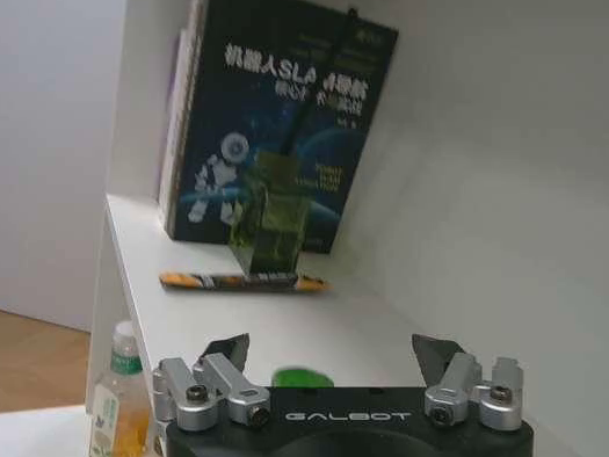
1. From the camera's point of view, is the spot at pixel (331, 285) or the green toy car @ (298, 377) farther away?
spot at pixel (331, 285)
2. Which one is deeper in the image, the spot at pixel (26, 204) or the spot at pixel (485, 125)?
spot at pixel (26, 204)
3. Depth check: which is nearer the camera, the spot at pixel (64, 304) or the spot at pixel (306, 26)?
spot at pixel (306, 26)
